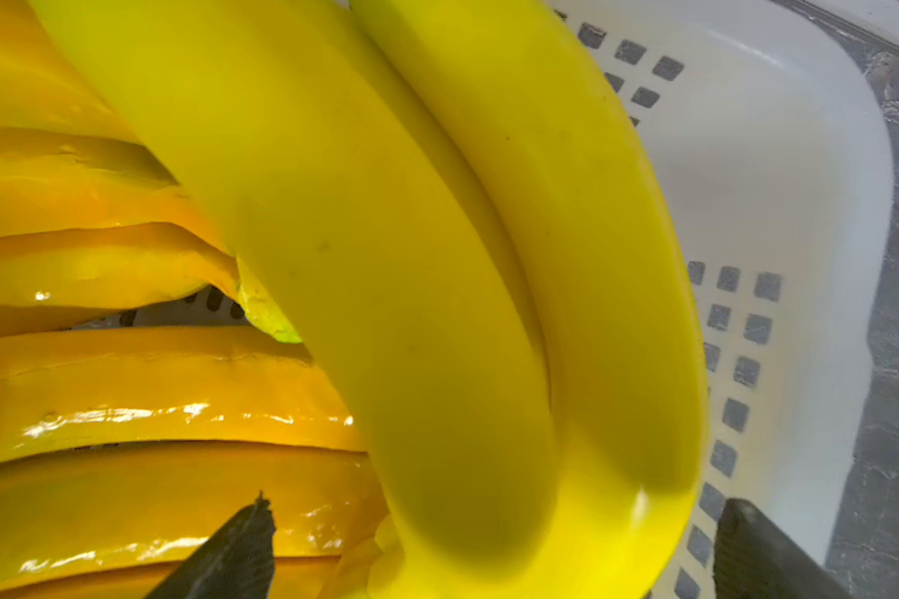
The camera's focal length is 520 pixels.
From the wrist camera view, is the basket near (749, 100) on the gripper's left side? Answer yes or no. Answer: no
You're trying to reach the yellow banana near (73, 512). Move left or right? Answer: Measured against the claw, the yellow banana near (73, 512) lies left.
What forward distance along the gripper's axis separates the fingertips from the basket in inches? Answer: The approach-axis offset between the TCP and the basket is 2.5 inches.
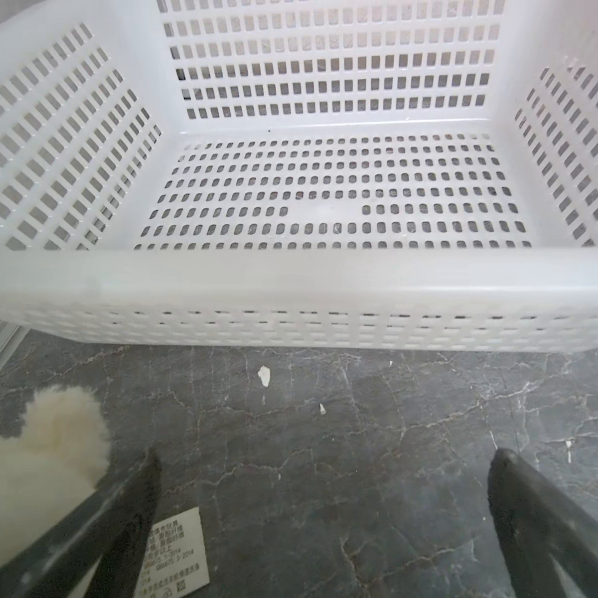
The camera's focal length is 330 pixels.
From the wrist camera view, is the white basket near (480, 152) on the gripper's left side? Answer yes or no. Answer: no
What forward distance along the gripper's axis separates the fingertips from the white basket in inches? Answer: The approach-axis offset between the TCP and the white basket is 7.9 inches.
